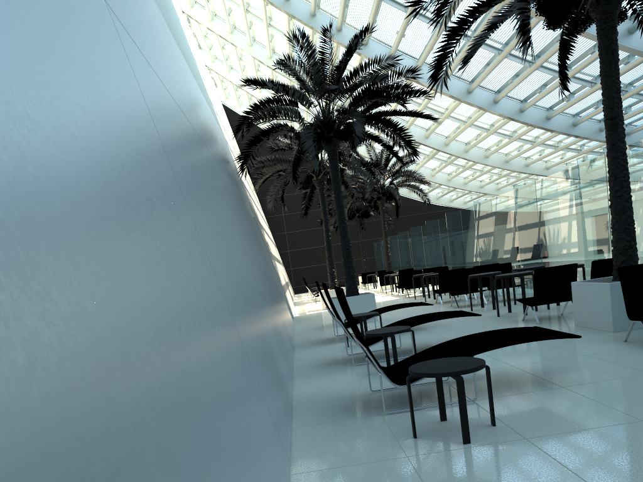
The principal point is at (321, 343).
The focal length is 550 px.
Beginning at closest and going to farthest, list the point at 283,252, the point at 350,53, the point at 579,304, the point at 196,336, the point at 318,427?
the point at 196,336
the point at 318,427
the point at 579,304
the point at 350,53
the point at 283,252

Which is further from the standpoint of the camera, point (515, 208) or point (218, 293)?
point (515, 208)

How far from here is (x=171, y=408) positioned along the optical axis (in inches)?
67.2

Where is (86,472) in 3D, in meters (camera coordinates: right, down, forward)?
(-0.45, 0.25, 1.05)

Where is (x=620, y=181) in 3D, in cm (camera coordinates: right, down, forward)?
(402, -218, 736)

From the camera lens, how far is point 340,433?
14.6ft

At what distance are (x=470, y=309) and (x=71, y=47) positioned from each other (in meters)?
11.1

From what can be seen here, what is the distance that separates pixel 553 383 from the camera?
5041 millimetres

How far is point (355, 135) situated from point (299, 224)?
26424 millimetres

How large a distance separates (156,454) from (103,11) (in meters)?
3.05

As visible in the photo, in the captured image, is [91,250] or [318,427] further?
[318,427]

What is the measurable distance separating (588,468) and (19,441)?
3058 millimetres

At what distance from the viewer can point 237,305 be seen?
428cm

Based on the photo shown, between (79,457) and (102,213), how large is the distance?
983 mm

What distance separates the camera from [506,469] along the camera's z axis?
10.7 ft

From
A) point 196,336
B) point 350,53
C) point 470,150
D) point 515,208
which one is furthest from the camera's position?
point 470,150

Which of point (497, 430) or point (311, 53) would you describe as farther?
point (311, 53)

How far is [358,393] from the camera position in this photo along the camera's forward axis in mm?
5772

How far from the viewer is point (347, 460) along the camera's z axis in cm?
381

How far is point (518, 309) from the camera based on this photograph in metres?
11.1

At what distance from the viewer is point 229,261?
16.2ft

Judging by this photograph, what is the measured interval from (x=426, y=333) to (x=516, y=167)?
60.8ft

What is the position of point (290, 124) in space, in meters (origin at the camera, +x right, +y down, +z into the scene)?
(-1.84, -12.96, 32.49)
